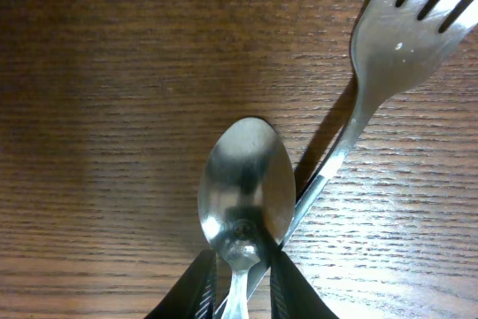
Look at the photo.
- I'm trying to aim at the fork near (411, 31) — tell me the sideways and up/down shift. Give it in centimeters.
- 4.4 cm to the right / 7.0 cm up
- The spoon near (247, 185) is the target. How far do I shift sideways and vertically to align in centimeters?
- 0.2 cm to the right / 2.8 cm up
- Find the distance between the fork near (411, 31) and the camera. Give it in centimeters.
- approximately 7.2 cm
